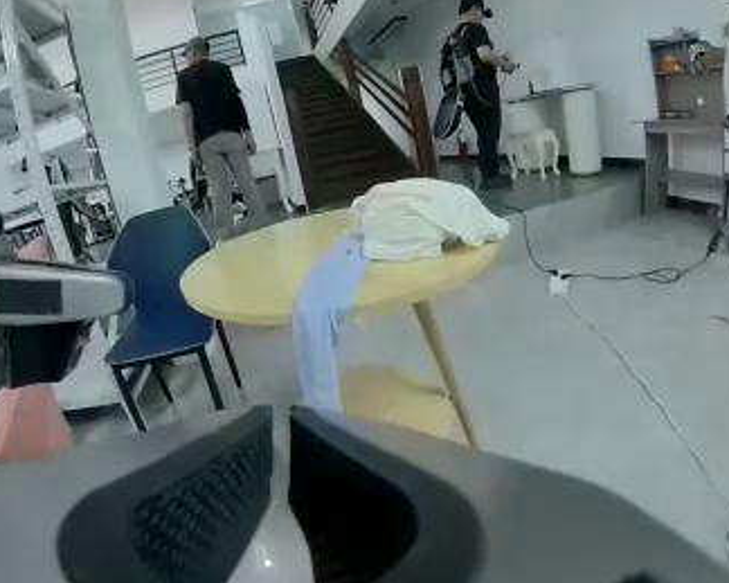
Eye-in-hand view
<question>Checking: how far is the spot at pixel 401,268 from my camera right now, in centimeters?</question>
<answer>46.1 centimeters.</answer>
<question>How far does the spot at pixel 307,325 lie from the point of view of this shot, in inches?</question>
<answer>I'd say 14.1 inches.</answer>
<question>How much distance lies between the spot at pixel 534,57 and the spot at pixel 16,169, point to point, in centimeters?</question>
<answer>About 903.1 centimeters apart.</answer>
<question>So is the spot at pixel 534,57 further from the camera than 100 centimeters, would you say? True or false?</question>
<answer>True</answer>
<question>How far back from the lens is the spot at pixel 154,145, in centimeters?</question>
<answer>It's 135.8 centimeters away.</answer>
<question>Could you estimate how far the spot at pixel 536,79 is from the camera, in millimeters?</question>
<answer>Around 3181 millimeters.</answer>
